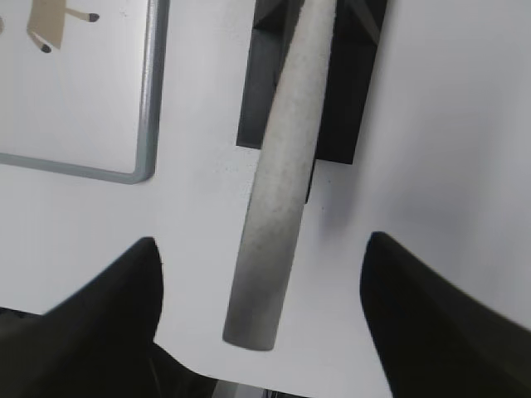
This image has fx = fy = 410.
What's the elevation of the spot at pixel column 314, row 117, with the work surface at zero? Relative to the work surface, the height of the spot at pixel column 314, row 117 is 14 cm.
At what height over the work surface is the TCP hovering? To bring its tips level with the work surface, the hand must descend 16 cm.
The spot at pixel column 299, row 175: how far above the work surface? Relative to the work surface, the height of the spot at pixel column 299, row 175 is 14 cm.
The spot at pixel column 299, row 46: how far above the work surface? The spot at pixel column 299, row 46 is 14 cm above the work surface.
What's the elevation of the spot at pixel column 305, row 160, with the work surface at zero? Relative to the work surface, the height of the spot at pixel column 305, row 160 is 14 cm.
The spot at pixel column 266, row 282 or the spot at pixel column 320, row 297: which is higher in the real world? The one that's higher is the spot at pixel column 266, row 282.
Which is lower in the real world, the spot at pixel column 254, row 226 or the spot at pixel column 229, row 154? The one that's lower is the spot at pixel column 229, row 154.
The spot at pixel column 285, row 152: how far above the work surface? The spot at pixel column 285, row 152 is 14 cm above the work surface.
